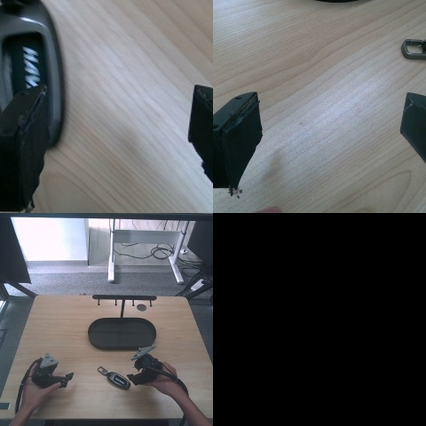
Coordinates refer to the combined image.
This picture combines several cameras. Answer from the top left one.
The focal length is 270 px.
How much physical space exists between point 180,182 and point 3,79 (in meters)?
0.117

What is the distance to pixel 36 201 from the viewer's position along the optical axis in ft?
0.505

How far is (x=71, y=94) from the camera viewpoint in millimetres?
165

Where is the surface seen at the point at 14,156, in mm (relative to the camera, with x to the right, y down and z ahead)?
(-23, 12, 68)

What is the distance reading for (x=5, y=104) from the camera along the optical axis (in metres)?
0.150

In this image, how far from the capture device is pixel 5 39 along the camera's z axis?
0.490 ft

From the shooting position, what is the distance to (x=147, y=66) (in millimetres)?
170

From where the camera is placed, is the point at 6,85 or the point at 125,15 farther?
the point at 125,15

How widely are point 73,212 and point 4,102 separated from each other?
7.3 cm

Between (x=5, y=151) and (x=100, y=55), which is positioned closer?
(x=5, y=151)

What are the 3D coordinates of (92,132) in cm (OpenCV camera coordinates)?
(-0.8, 1.5, 16.2)

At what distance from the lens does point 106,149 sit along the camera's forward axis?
0.161 m

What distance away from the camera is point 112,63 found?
0.169 meters

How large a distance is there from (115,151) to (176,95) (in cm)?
5.1

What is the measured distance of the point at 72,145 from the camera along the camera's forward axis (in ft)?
0.525

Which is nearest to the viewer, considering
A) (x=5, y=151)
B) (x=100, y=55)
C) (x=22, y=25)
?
(x=5, y=151)

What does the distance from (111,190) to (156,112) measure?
52 millimetres
